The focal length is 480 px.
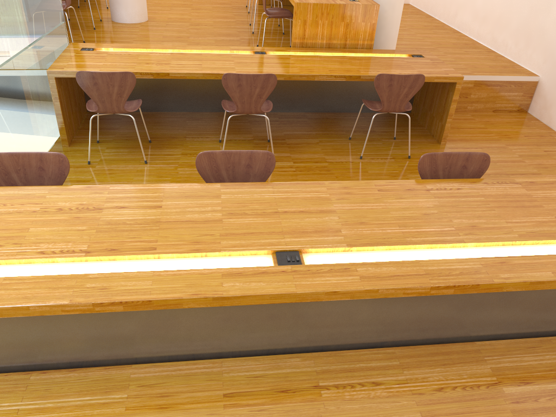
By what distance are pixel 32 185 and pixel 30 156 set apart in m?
0.15

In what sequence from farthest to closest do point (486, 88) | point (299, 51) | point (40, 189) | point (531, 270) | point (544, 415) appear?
point (486, 88) > point (299, 51) > point (40, 189) > point (531, 270) > point (544, 415)

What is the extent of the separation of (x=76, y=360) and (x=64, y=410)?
0.61 ft

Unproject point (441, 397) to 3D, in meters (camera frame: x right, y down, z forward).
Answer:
(0.58, 0.67, 1.70)

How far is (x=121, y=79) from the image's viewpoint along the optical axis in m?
3.25

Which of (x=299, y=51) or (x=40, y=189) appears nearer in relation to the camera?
(x=40, y=189)

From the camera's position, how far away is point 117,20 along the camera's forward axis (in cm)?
569

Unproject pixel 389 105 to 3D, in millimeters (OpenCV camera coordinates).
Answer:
(854, -792, 3685)

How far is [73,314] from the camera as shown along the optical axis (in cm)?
160

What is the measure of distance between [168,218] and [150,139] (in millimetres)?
2079

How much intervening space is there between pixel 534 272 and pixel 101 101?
285 cm

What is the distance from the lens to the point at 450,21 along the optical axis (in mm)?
6543

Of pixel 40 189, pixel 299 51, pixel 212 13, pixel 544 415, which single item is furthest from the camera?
pixel 212 13

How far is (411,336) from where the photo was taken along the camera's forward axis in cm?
189

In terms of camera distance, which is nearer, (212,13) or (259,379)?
(259,379)

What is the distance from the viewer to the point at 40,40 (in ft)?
11.5

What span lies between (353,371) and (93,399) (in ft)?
3.01

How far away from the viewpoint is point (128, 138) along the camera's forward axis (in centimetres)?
397

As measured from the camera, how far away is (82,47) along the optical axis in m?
3.96

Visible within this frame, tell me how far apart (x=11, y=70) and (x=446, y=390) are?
10.1 feet

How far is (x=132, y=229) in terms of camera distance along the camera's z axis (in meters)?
1.91

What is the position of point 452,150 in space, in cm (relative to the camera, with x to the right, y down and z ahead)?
(149, -49, 411)
